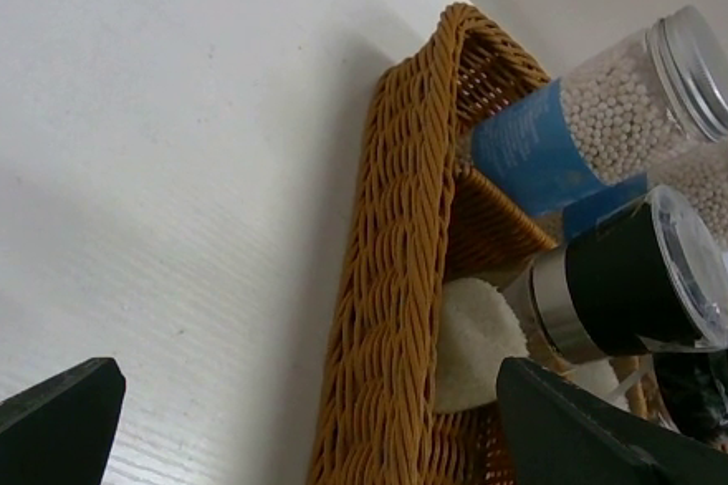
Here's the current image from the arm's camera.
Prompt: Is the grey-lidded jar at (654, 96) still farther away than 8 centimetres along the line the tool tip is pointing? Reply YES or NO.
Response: YES

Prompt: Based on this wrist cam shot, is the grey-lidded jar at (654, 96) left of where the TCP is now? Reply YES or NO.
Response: NO

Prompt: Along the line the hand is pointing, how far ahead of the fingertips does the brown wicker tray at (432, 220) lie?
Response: 11.3 centimetres

